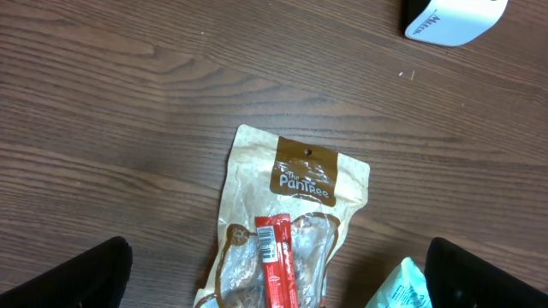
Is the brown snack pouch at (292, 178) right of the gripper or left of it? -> Right.
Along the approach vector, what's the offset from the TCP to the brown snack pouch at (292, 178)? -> 16.4 centimeters.
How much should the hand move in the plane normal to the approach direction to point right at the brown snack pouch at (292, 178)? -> 1.7 centimeters right and 6.9 centimeters down.
